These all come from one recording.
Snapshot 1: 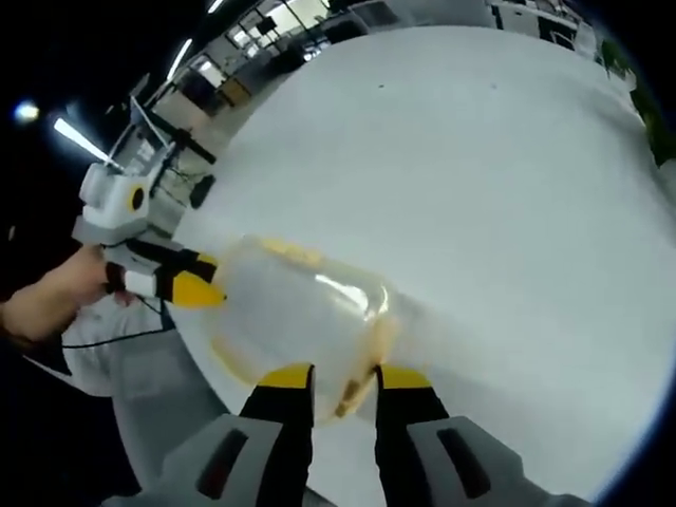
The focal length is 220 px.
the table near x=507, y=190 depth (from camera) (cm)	17.9
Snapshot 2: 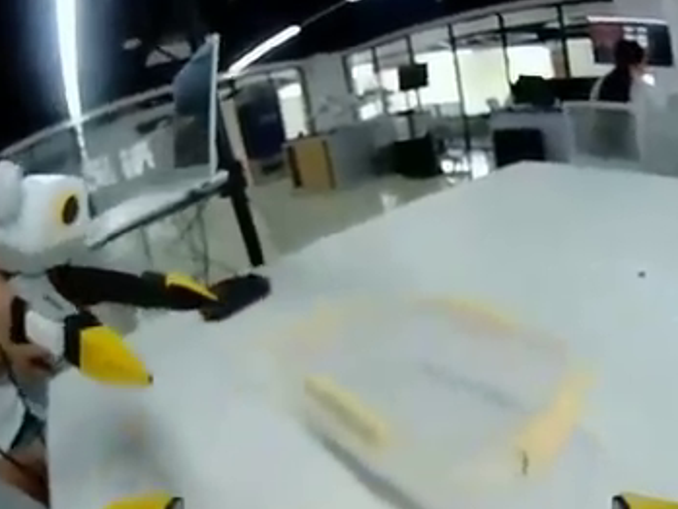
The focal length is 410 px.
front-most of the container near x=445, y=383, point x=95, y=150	container near x=445, y=383
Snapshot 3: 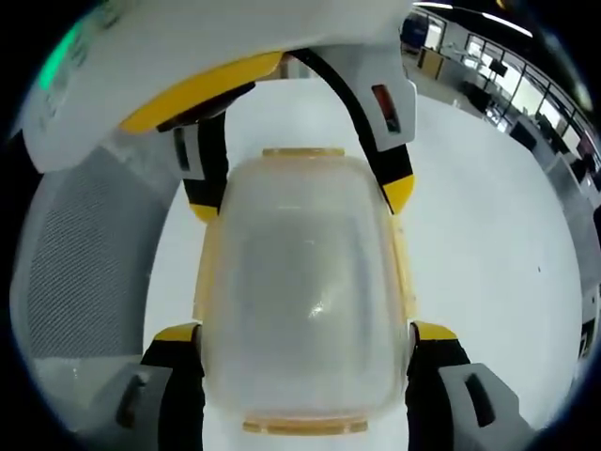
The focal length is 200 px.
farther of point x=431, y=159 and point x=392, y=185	point x=431, y=159
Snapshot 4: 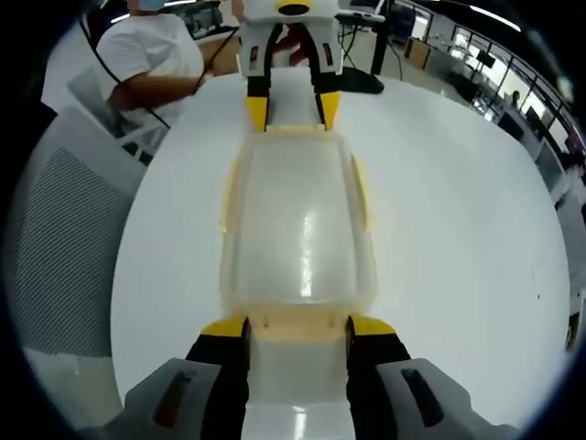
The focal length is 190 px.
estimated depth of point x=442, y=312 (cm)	11.9
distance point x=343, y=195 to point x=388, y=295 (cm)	9.2
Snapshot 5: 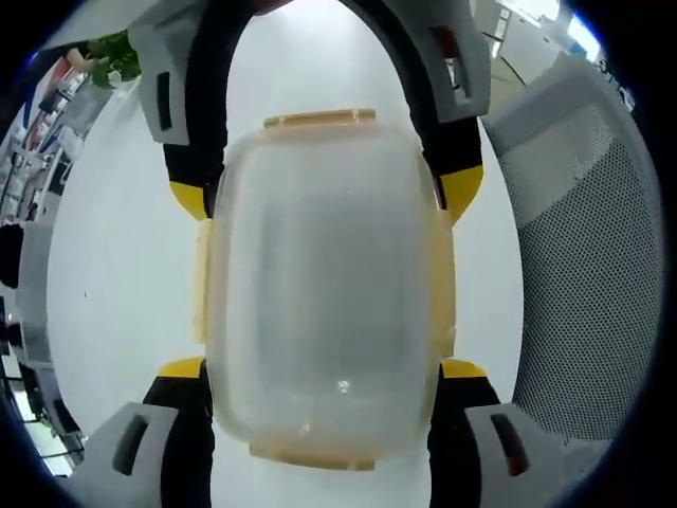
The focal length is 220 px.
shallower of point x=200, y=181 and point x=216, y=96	point x=216, y=96
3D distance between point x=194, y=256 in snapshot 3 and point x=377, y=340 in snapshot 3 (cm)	18.3
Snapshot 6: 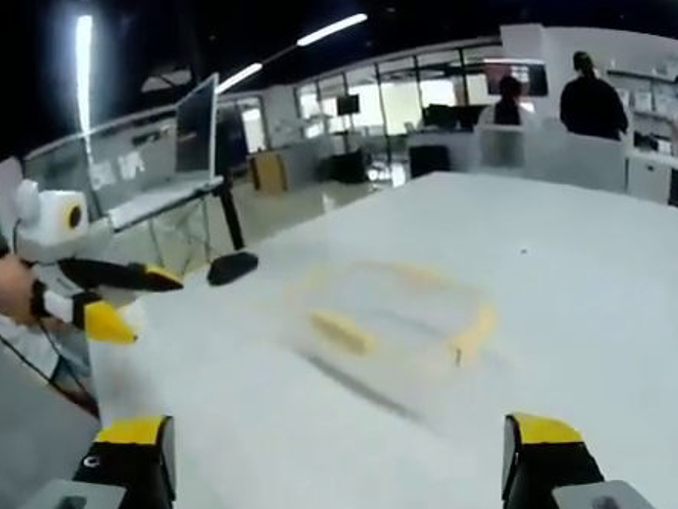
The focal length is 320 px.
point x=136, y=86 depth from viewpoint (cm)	381.9
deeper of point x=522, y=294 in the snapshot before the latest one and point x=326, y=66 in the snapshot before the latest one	point x=326, y=66 in the snapshot before the latest one
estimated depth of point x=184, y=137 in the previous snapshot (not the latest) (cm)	6.6
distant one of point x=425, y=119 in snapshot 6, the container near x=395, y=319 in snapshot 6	point x=425, y=119 in snapshot 6
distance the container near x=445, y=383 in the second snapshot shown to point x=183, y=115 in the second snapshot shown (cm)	74.2
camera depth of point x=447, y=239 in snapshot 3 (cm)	18.7
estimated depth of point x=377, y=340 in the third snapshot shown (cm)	11.8
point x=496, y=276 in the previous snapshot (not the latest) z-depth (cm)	14.4
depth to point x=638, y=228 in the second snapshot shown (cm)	48.9
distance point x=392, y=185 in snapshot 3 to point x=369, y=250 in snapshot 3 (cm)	6.4
